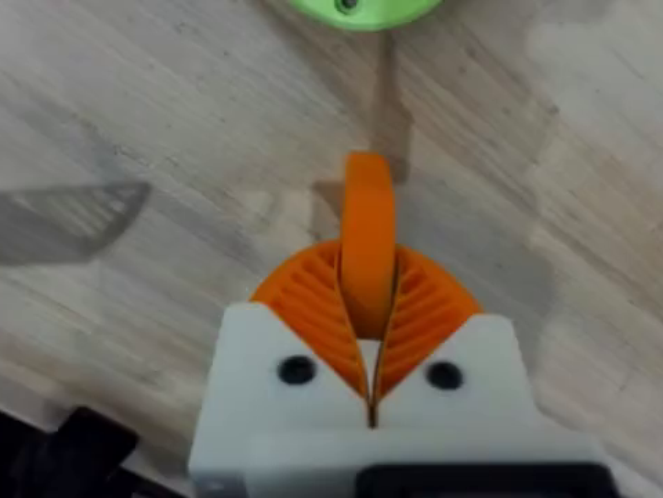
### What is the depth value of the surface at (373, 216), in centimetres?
Approx. 18.6 cm

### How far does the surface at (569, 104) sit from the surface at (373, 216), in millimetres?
Approx. 110 mm

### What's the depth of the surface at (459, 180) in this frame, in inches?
Approx. 9.4 in

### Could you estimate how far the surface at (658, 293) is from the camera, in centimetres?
Approx. 25.8 cm

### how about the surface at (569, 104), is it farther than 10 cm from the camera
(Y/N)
Y

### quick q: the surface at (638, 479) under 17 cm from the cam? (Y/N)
N

